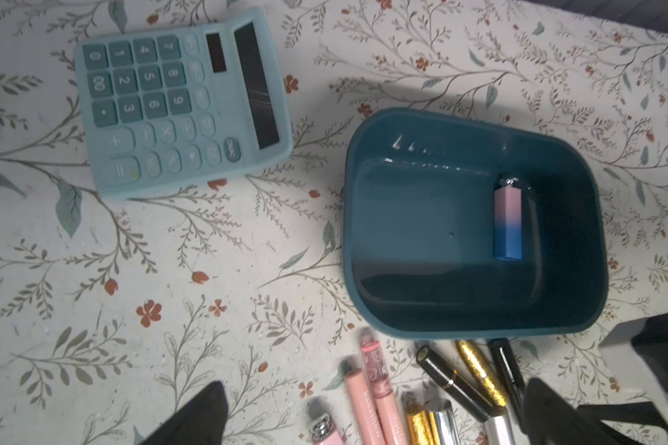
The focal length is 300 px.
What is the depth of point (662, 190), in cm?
41.1
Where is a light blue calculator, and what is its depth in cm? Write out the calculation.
Location: (181, 93)
Endpoints: (83, 123), (283, 86)
Span in pixels = √((283 - 83)² + (123 - 86)²) = 203 px
Physical span ≈ 14.6 cm
Depth = focal length × physical span / span in pixels = 300 × 14.6 / 203 = 21.6 cm
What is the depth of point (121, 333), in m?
0.213
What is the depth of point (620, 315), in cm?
35.3
